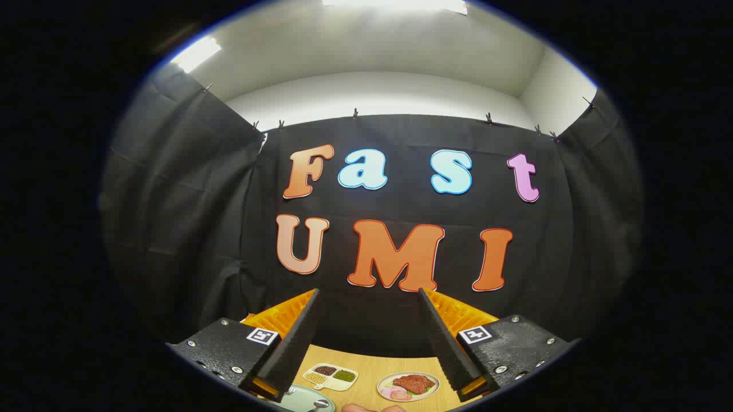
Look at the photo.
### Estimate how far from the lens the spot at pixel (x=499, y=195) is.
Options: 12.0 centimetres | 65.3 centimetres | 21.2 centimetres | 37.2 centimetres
65.3 centimetres

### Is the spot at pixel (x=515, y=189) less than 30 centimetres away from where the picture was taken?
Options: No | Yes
No

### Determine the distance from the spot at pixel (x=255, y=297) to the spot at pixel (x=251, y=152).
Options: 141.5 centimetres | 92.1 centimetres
92.1 centimetres

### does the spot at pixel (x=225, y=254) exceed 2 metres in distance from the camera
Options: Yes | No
No

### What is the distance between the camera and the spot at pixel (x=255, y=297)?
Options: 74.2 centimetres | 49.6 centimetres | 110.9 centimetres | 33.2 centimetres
74.2 centimetres

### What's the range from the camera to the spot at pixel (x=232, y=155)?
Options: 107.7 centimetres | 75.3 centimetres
75.3 centimetres

